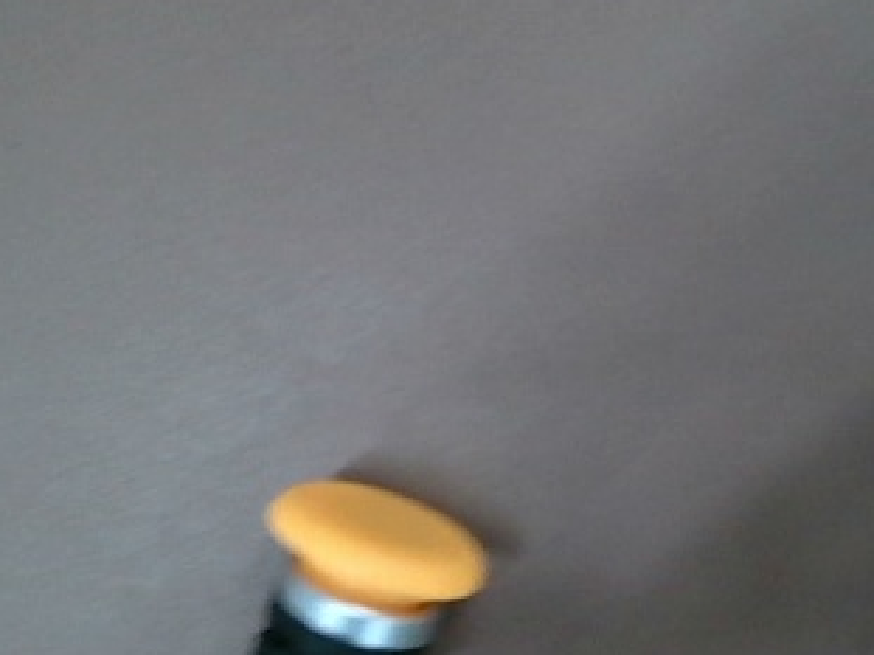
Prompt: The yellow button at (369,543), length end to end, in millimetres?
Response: 39

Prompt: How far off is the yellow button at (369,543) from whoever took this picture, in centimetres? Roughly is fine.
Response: 19

